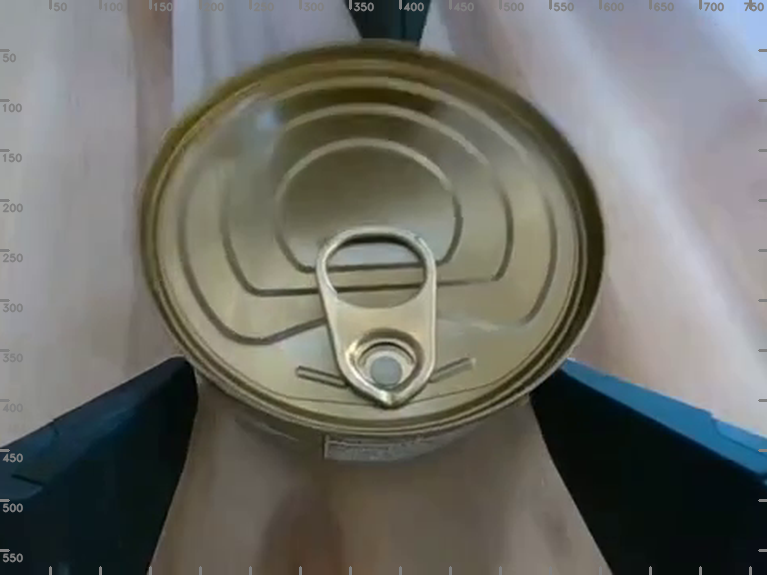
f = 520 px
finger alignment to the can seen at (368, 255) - Left: 0.3 cm; up: 2.9 cm.
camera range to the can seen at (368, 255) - 9.0 cm.
